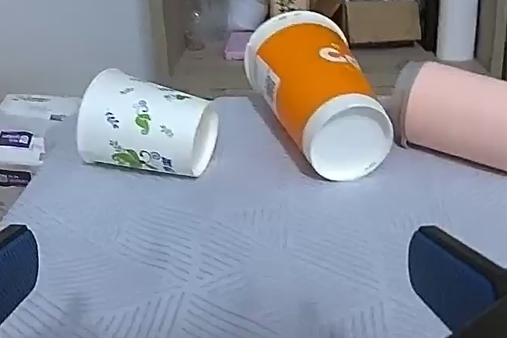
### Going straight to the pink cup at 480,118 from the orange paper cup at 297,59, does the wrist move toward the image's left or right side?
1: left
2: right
2: right

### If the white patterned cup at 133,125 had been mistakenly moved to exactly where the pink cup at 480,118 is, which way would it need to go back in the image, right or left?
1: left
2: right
1: left

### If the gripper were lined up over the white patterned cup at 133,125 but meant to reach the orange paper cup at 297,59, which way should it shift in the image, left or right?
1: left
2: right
2: right

